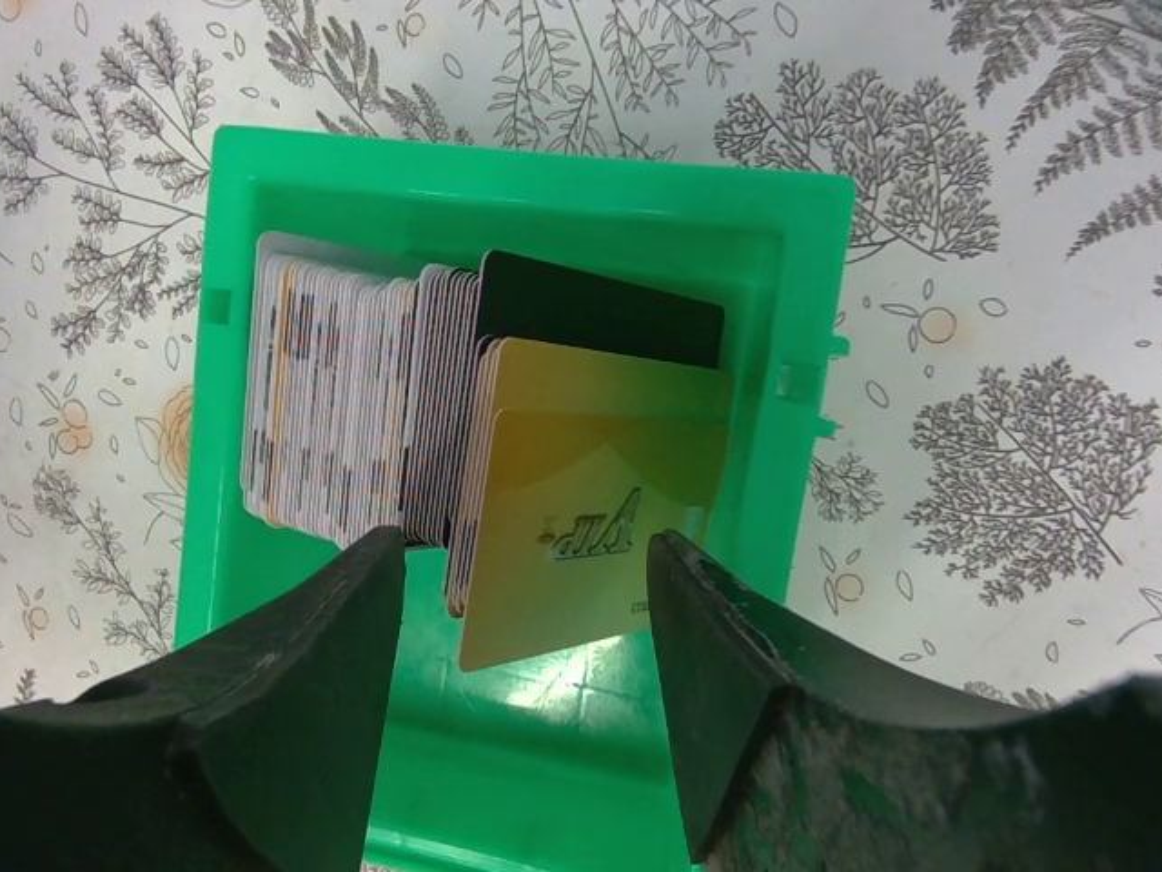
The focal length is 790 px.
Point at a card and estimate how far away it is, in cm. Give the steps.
Pixel: (598, 480)
Edges: (579, 643), (611, 416)
Size in the image = √((611 − 579)² + (643 − 416)²) = 229 px
True size ≈ 5.2 cm
Depth = focal length × true size ÷ size in the image = 790 × 5.2 ÷ 229 = 17.9 cm
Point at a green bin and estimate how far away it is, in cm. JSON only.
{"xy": [523, 772], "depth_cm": 22.4}
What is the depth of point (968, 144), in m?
0.195
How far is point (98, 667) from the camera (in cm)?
26.2
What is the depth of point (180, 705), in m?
0.065
